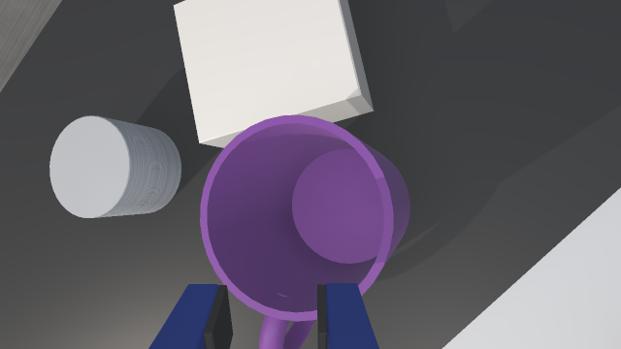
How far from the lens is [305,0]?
19.7 cm

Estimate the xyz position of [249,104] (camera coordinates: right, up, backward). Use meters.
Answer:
(-0.032, 0.037, -0.204)

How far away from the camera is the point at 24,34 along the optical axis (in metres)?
0.522

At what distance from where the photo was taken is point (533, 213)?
7.88 inches

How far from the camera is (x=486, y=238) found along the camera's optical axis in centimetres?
20.6

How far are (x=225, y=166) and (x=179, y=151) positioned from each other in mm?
130

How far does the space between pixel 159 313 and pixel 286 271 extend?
0.135 m

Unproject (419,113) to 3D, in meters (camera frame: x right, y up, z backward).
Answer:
(0.061, 0.034, -0.219)

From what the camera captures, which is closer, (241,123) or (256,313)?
(241,123)

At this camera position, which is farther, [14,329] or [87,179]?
[14,329]

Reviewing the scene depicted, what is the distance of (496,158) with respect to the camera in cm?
20.6

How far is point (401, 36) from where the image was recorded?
0.734ft

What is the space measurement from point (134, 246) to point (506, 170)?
0.243m

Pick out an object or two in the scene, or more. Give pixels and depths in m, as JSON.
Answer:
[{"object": "cylinder", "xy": [114, 168], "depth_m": 0.222}, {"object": "box", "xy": [269, 63], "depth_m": 0.202}, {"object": "mug", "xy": [299, 218], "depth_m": 0.234}]

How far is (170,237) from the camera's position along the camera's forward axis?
266 millimetres

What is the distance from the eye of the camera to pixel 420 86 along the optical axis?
219 mm

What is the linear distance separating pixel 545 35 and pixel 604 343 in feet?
0.512

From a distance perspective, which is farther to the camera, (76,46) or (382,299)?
(76,46)
